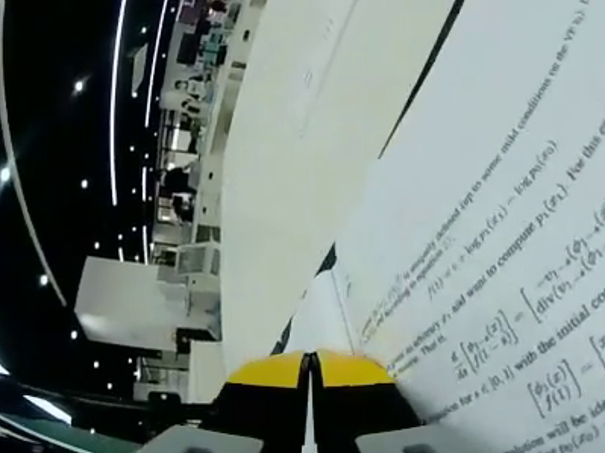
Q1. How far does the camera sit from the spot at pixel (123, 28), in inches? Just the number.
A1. 139.8

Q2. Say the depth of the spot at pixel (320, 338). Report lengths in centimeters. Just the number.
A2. 14.0

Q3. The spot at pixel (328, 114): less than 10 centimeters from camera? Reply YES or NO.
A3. NO

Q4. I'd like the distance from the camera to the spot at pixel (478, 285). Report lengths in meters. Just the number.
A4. 0.067

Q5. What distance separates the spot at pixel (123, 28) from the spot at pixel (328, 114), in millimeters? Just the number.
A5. 5176

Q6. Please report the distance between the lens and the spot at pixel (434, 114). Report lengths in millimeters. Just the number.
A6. 88

